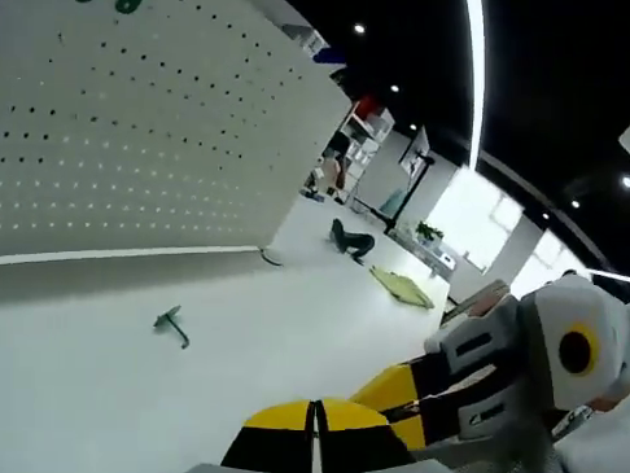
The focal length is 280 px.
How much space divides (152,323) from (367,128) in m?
4.651

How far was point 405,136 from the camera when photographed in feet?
17.320

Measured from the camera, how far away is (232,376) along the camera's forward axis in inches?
10.15

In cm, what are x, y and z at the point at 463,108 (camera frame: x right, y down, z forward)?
(228.0, -206.6, 348.8)

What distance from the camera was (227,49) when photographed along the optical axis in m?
0.269

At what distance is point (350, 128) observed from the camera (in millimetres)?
4580

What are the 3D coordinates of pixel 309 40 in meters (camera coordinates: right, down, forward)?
(-0.049, -2.093, 2.371)

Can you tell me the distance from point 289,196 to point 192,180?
23.3 centimetres

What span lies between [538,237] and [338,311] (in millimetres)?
6182

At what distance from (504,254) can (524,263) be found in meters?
0.524

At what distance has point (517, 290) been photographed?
4.605 metres

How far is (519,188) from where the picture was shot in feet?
14.895

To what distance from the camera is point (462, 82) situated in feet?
9.438

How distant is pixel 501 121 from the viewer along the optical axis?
3.031m

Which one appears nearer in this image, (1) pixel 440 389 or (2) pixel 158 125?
(1) pixel 440 389

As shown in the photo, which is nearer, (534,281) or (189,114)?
(189,114)

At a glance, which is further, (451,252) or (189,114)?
(451,252)

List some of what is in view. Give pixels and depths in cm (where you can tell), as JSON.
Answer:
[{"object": "white table", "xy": [44, 381]}, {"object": "loose green hook", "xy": [165, 318], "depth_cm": 26.3}, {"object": "white pegboard", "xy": [83, 136]}]
